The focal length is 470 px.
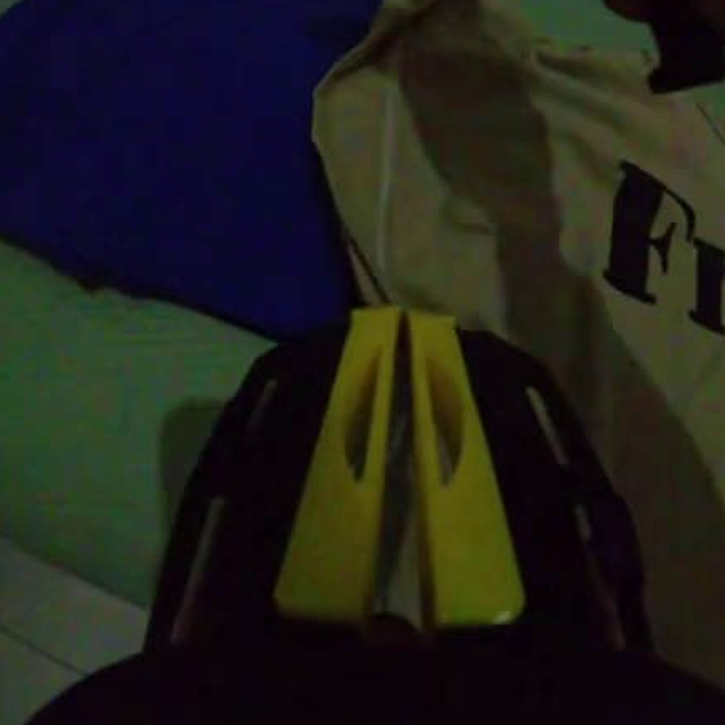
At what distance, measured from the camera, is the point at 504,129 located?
274mm

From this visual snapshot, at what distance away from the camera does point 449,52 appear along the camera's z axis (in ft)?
0.87

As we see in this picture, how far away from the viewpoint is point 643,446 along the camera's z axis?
0.869 feet

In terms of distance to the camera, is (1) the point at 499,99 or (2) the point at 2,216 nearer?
(2) the point at 2,216

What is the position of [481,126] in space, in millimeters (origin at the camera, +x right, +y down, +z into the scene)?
(73, -148, 268)

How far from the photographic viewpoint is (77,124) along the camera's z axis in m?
0.23

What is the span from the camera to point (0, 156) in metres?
0.21

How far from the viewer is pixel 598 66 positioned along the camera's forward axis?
31.7 cm

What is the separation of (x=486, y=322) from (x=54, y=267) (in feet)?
0.80

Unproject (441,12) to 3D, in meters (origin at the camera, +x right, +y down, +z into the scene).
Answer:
(0.050, -0.240, 0.268)

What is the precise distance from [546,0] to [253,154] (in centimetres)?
35.2

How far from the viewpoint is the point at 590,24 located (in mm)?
355

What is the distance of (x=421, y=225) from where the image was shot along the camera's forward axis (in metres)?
0.24

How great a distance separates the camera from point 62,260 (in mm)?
223

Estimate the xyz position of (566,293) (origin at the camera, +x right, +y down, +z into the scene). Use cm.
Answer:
(12.6, -4.2, 27.3)

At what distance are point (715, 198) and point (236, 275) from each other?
40.0 cm

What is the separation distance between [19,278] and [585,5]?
0.55 m

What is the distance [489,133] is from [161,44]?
218 mm

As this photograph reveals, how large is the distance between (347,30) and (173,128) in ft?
0.43

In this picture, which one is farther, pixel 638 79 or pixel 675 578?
pixel 638 79
